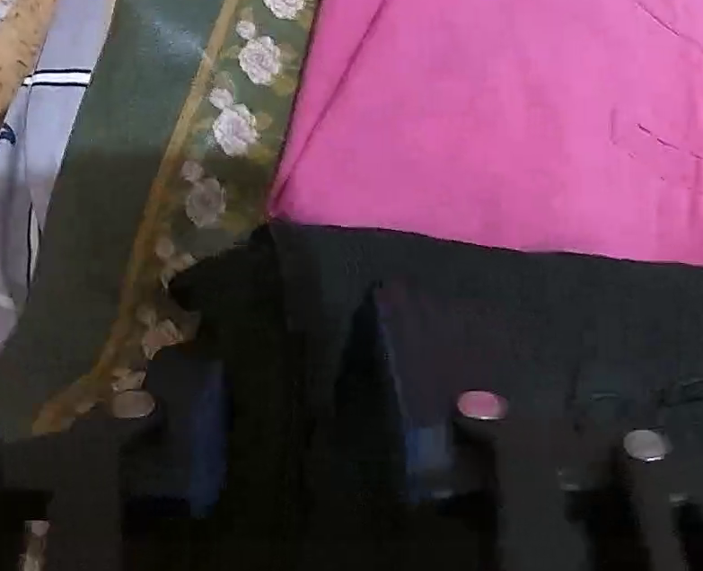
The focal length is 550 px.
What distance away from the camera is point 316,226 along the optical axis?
0.124 m

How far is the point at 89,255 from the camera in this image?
0.114 meters

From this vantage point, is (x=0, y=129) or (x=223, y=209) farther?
(x=0, y=129)

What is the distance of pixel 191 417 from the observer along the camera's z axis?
0.078 meters

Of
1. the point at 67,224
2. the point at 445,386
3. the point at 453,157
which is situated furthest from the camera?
the point at 453,157

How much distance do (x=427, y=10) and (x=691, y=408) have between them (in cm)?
12.4

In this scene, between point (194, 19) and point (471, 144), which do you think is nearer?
point (194, 19)

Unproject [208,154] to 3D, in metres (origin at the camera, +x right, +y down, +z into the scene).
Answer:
(-0.032, -0.029, 0.118)

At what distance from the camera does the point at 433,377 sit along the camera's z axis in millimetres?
86

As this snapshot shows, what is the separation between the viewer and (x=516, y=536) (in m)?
0.057

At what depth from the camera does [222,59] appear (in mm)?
116

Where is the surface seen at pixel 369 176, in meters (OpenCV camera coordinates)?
(0.004, -0.026, 0.130)

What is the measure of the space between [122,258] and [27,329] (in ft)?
0.096

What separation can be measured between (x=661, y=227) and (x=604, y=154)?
40 mm

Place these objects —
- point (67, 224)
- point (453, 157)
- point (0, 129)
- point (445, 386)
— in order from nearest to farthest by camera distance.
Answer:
point (445, 386) < point (67, 224) < point (453, 157) < point (0, 129)

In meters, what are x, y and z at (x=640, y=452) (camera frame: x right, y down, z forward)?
(0.041, 0.026, 0.068)

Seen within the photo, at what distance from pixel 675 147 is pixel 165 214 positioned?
0.555 ft

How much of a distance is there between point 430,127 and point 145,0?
0.254 feet

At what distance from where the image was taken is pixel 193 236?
0.395 feet

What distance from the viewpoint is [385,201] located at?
0.133m

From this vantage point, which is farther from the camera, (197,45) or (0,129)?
(0,129)

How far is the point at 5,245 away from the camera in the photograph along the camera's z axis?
151 millimetres

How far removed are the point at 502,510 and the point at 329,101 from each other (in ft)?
0.320
